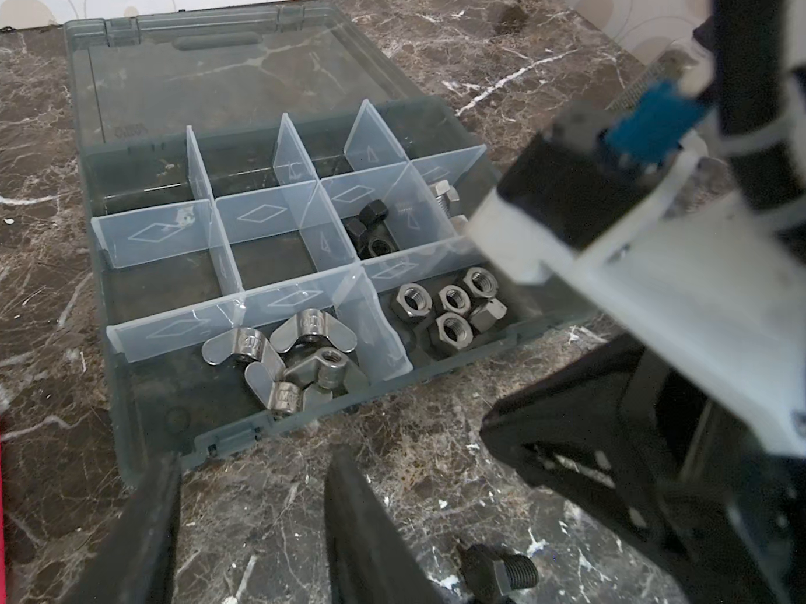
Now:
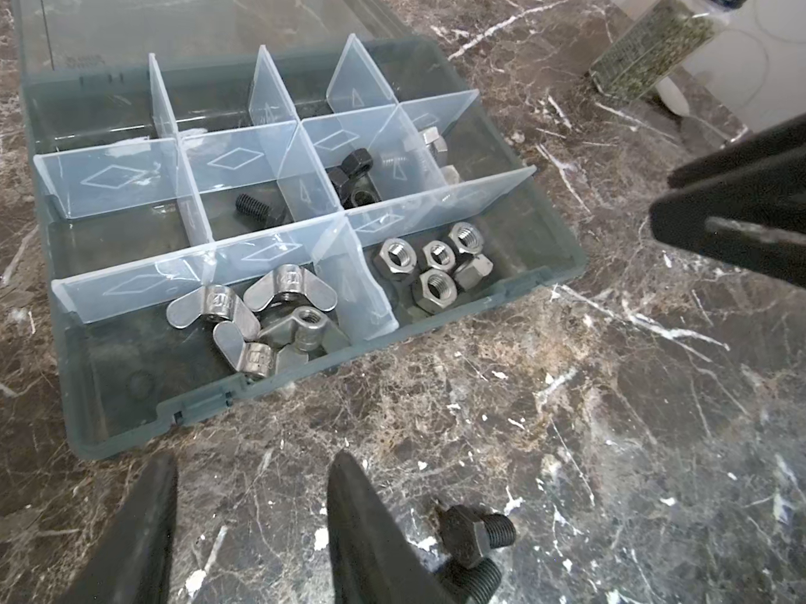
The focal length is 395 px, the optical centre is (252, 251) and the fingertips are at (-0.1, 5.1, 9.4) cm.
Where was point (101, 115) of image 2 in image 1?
[143, 175]
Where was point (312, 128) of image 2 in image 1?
[330, 185]
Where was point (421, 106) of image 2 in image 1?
[431, 162]
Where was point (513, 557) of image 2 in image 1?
[537, 600]
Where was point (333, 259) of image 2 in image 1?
[352, 303]
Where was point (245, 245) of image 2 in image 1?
[271, 293]
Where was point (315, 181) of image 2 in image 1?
[333, 232]
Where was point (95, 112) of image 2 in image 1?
[139, 172]
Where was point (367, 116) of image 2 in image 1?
[380, 172]
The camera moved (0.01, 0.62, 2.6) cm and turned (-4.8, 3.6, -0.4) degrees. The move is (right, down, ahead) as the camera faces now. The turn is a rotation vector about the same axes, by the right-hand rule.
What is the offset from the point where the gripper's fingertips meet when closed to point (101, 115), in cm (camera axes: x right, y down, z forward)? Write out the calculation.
Same point in image 1: (143, 175)
Lens distortion: small, but non-square pixels can throw off triangulation
Depth ≈ 26.4 cm
Right of the camera ≈ -10.2 cm
Down from the camera ≈ -8.5 cm
Offset = (right, down, depth) − fingertips = (-10.2, -8.5, 26.4) − (-0.1, 5.1, 9.4) = (-10.1, -13.6, 17.0) cm
Between the fingers? no
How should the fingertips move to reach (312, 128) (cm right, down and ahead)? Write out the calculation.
Same point in image 1: (330, 185)
Lens distortion: small, but non-square pixels can throw off triangulation
Depth ≈ 24.3 cm
Right of the camera ≈ 3.7 cm
Down from the camera ≈ -7.1 cm
Offset = (right, down, depth) − fingertips = (3.7, -7.1, 24.3) − (-0.1, 5.1, 9.4) = (3.8, -12.2, 14.9) cm
Between the fingers? no
